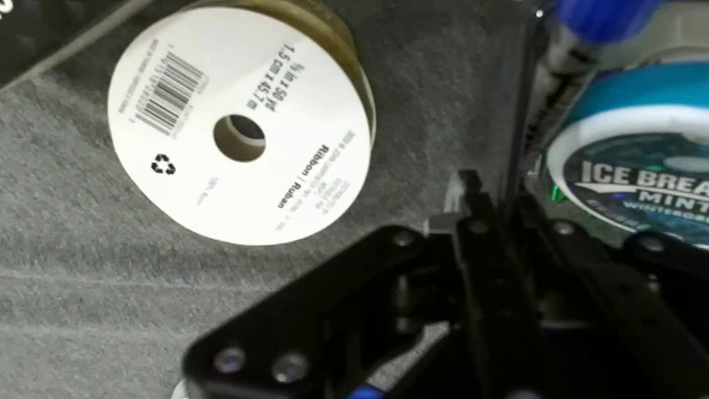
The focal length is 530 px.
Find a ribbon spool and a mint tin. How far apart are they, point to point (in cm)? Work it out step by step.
Ribbon spool: pixel (262, 92), depth ≈ 19.5 cm
Mint tin: pixel (702, 182), depth ≈ 14.7 cm
Offset across the image ≈ 13.8 cm
Depth offset = 19.5 − 14.7 = 4.8 cm
Total distance = √(offset across the image² + depth offset²) = √(13.8² + 4.8²) = 14.6 cm
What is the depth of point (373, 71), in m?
0.21
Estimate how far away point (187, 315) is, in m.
0.27
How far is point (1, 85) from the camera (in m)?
0.16
